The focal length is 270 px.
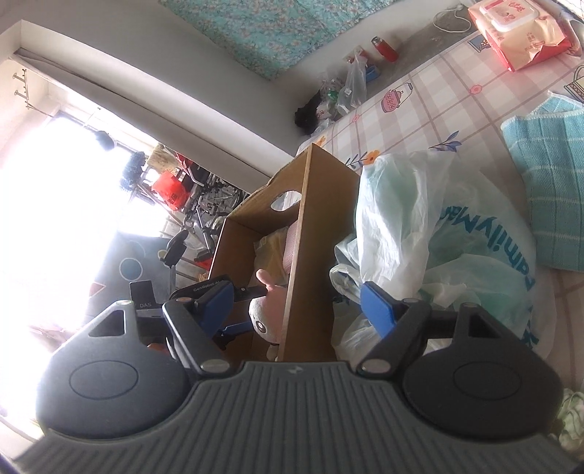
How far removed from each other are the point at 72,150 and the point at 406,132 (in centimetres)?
297.2

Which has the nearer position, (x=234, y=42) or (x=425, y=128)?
(x=425, y=128)

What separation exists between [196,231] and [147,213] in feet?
2.962

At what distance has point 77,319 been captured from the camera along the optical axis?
5.498 feet

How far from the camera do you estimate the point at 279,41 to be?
1514 mm

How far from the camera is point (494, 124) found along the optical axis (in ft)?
0.873

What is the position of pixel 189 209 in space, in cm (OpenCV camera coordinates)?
(-85.5, -9.4, 211.3)

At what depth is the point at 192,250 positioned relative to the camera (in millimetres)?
2403

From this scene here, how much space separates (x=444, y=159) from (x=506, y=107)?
16.1 centimetres

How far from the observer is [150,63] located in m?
1.254

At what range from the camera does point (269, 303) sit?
0.372 metres

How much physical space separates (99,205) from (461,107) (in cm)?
275.2

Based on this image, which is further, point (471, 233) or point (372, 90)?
point (372, 90)

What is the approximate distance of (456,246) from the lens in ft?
0.576

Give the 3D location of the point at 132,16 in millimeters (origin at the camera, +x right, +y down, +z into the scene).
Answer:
(-1112, -1391, 1217)

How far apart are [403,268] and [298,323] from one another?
4.74 inches

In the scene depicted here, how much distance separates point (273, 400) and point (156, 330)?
47 mm

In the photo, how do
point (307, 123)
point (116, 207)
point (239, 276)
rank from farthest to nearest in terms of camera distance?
point (116, 207), point (307, 123), point (239, 276)

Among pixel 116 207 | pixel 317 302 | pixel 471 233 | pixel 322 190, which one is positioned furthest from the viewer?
pixel 116 207

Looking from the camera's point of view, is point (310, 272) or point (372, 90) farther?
point (372, 90)

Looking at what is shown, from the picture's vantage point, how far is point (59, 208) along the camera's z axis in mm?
1840

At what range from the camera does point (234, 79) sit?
1614mm

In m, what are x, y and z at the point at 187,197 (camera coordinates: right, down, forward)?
(-0.879, -0.195, 2.111)
